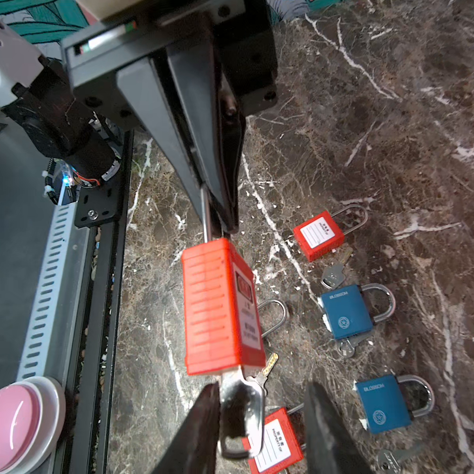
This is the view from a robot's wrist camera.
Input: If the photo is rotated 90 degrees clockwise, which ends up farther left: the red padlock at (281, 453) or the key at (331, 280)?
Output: The red padlock.
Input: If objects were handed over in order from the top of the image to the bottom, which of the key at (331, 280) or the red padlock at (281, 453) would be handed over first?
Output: The key.
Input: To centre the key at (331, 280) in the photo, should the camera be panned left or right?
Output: Right.
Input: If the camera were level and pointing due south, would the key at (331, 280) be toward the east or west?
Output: West.
